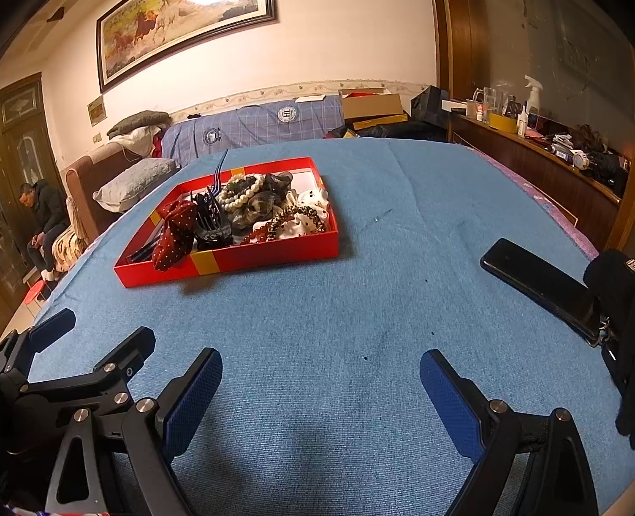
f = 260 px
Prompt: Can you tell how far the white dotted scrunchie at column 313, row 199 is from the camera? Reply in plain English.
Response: I'd estimate 286 mm.

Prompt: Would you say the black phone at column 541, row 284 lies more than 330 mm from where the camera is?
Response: no

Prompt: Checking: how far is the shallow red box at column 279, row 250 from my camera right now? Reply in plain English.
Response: It's 249 mm away.

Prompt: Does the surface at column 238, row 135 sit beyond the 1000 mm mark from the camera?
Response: yes

